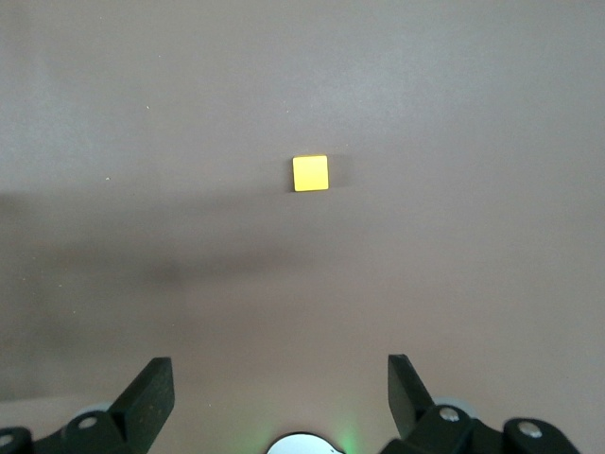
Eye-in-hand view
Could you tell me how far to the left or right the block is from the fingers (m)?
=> right 0.025m
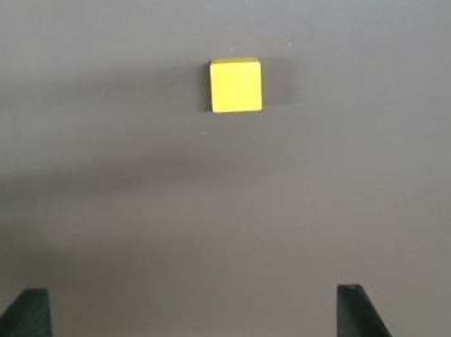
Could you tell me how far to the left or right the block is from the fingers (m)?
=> right 0.025m
